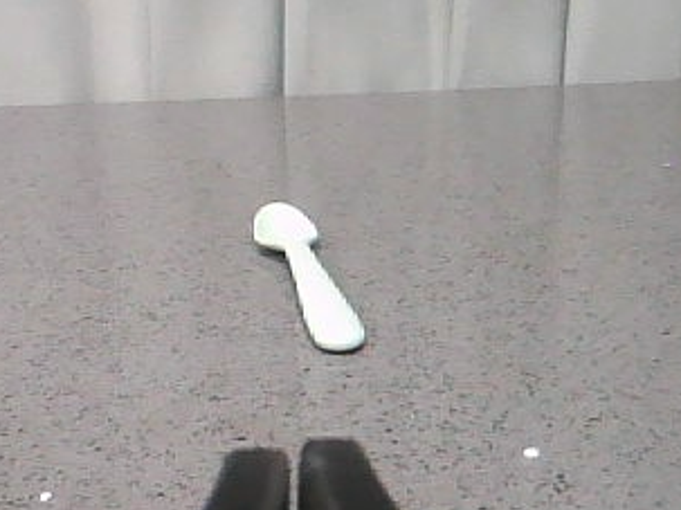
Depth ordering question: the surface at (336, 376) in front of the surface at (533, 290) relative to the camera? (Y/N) Y
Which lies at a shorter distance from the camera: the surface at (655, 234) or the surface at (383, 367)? Looks like the surface at (383, 367).
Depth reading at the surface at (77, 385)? Close to 431 mm.
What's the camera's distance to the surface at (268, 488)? The depth is 107 mm.
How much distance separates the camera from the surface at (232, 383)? Around 433 mm.
